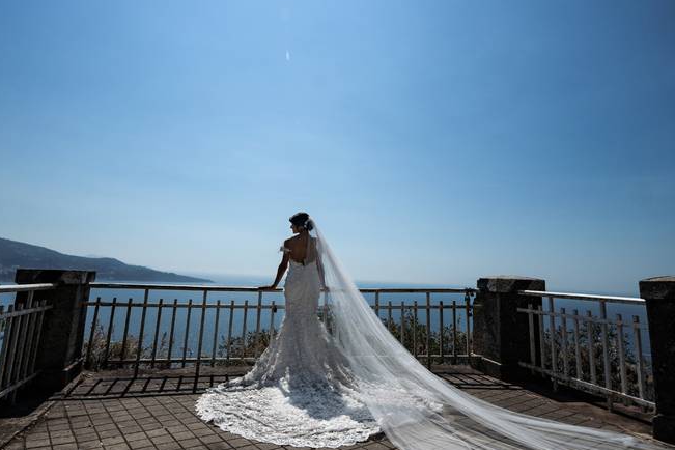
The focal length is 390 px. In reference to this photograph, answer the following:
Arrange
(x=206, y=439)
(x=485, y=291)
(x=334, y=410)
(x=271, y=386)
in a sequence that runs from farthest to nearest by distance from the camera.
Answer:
(x=485, y=291) → (x=271, y=386) → (x=334, y=410) → (x=206, y=439)

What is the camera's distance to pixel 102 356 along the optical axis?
7.76m

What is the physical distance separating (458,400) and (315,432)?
171 cm

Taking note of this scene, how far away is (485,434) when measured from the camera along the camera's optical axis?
4.09 metres

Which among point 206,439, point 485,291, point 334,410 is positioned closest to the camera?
point 206,439

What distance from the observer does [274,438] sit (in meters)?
4.15

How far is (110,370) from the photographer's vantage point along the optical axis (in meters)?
6.72

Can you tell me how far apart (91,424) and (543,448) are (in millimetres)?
4630

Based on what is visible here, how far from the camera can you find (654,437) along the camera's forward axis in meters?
4.20

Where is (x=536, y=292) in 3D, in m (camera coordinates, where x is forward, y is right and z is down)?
(6.19, 3.16, 1.08)

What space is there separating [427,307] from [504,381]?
1.65 m

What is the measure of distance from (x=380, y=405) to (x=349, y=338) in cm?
127

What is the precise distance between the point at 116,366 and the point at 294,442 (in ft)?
14.7

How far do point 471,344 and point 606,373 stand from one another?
2612 mm

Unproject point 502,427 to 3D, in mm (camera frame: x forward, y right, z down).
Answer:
(4107, 1696, 2077)

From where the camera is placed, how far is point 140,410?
4.93m

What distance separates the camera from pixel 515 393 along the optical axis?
5742 millimetres

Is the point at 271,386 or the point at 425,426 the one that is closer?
the point at 425,426

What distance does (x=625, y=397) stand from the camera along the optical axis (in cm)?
478

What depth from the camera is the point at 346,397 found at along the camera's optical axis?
531 cm

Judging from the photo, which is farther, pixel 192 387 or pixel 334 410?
pixel 192 387

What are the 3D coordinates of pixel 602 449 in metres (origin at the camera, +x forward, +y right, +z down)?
(3.77, 2.50, 2.11)

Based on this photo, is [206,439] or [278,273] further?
[278,273]
